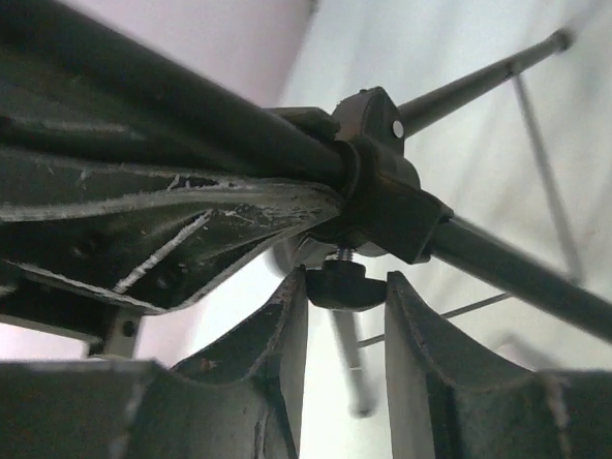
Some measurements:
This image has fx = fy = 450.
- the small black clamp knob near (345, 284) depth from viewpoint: 14cm
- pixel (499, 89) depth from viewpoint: 40cm
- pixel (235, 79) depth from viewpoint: 70cm
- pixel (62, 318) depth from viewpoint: 15cm
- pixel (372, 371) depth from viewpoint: 43cm
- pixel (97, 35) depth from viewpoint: 9cm
